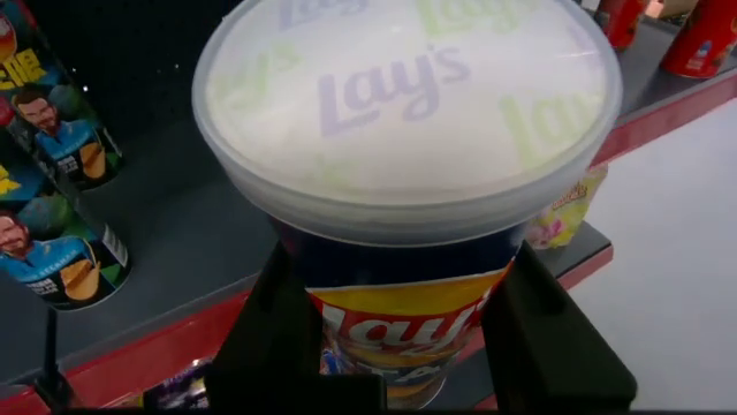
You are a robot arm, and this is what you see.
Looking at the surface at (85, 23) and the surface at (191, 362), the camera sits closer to the surface at (191, 362).
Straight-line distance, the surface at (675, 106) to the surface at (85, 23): 68.1 cm.
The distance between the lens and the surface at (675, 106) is 45.6 cm.
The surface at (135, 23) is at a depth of 40.5 cm.
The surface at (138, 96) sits 44.4 cm from the camera.
